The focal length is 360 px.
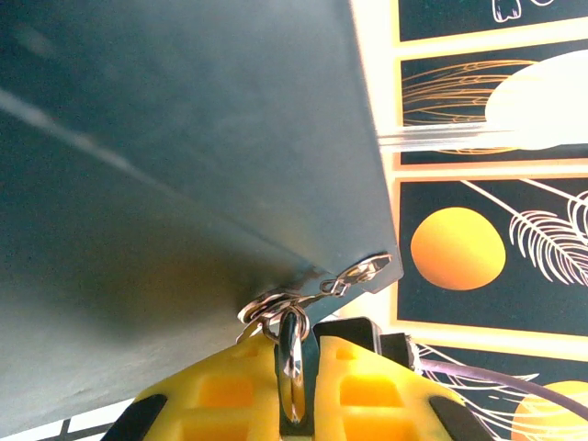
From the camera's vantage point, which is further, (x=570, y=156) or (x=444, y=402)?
(x=570, y=156)

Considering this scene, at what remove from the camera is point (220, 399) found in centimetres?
7.1

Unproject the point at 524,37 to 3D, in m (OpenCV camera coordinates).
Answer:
(0.365, -0.292, 0.566)

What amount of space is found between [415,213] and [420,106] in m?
0.227

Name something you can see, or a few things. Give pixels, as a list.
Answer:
- little metal chain (356,271)

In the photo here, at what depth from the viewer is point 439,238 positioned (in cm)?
76.4

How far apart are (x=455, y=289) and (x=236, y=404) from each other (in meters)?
0.741

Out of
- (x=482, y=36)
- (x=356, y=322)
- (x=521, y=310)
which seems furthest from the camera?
(x=521, y=310)

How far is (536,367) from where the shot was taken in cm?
64.2

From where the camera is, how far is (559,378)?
62.8cm

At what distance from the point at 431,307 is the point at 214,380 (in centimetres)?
73.0

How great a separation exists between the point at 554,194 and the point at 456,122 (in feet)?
0.797

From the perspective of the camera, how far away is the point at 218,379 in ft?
0.233

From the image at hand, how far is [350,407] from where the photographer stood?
62 millimetres

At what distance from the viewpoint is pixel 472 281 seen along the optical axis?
0.718 meters

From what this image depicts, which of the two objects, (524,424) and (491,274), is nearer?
(524,424)

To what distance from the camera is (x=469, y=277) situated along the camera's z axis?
0.722 m

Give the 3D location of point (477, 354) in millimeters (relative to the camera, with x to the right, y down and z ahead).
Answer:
(347, 247, 675)
